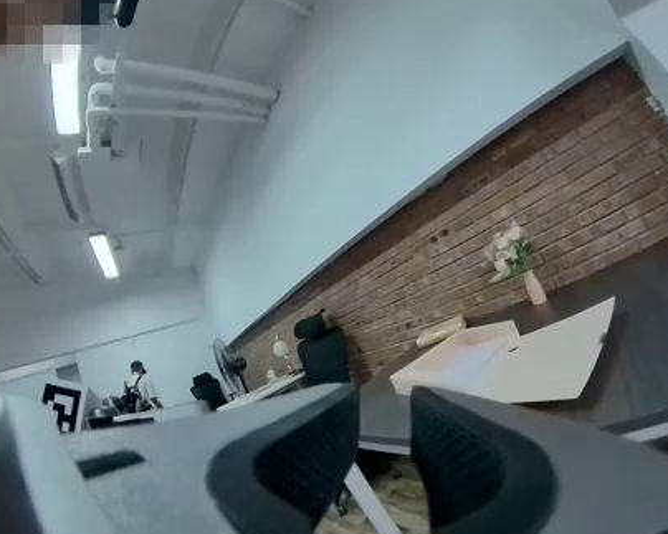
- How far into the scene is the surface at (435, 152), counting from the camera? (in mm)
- about 939 mm
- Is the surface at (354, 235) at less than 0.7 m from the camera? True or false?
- false
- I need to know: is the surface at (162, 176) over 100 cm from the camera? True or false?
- true
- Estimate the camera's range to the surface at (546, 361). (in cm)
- about 35.4 cm
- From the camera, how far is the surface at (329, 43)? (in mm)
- about 1297 mm
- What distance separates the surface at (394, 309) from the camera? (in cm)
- about 142.7 cm
